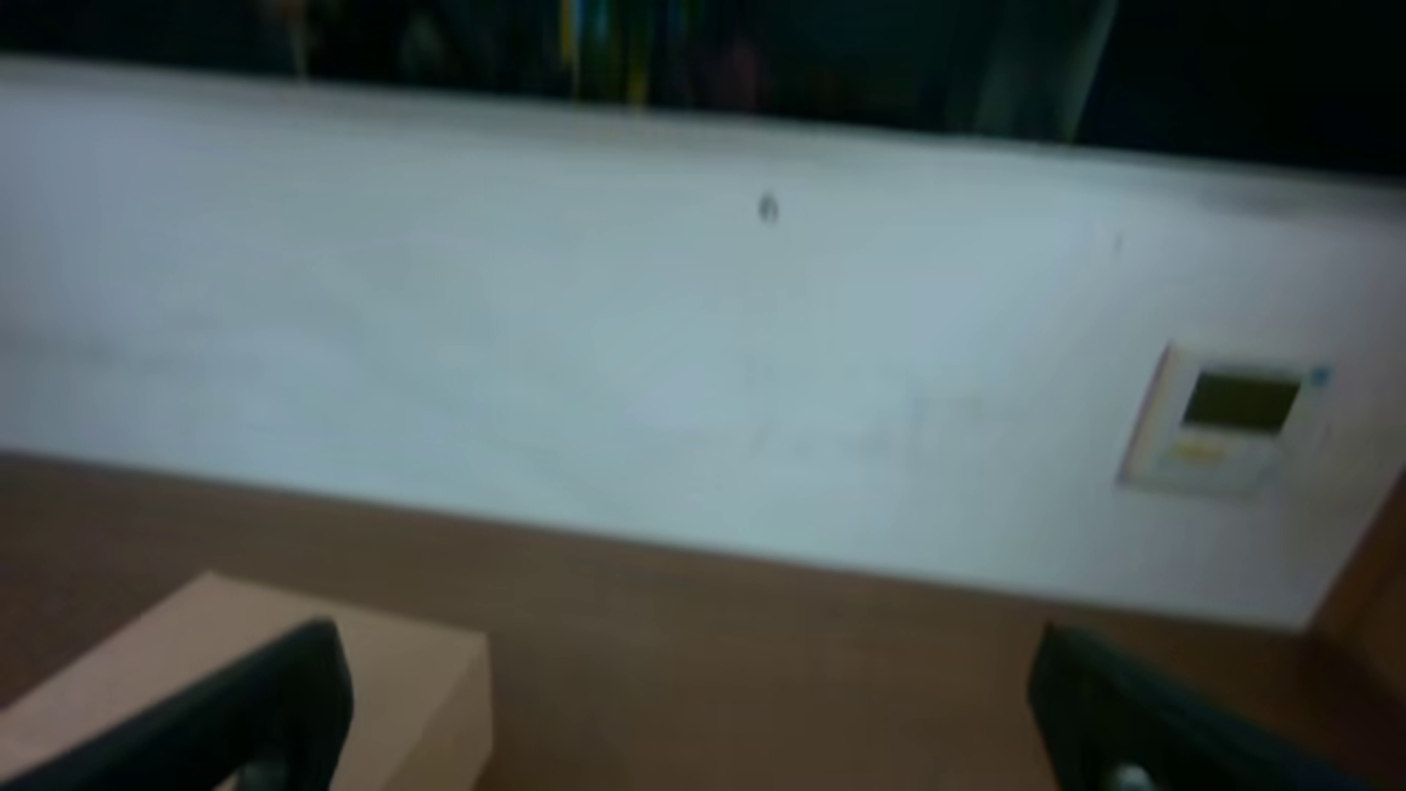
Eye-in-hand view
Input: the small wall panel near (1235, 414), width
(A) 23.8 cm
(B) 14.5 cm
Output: B
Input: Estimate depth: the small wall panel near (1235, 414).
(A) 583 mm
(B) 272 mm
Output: A
